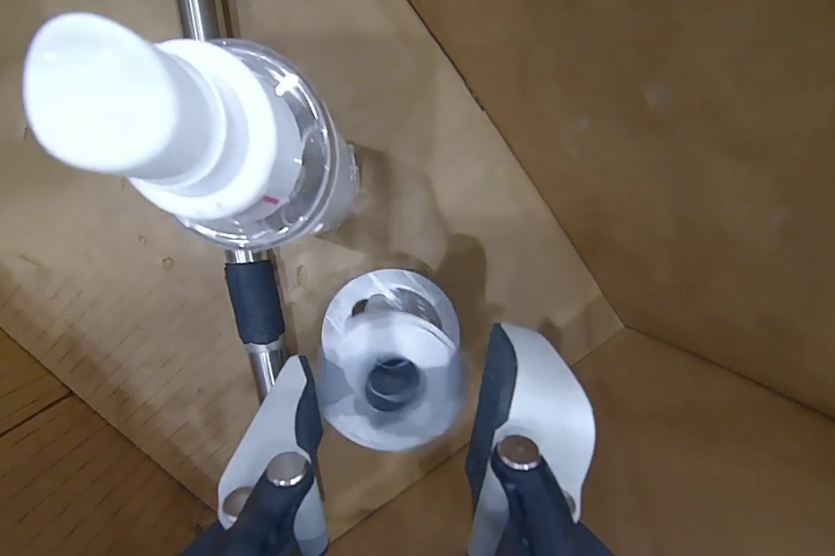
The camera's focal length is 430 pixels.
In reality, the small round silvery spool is 1.8 inches wide.
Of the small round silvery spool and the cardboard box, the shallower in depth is the cardboard box.
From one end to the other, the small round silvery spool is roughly 2.6 inches.
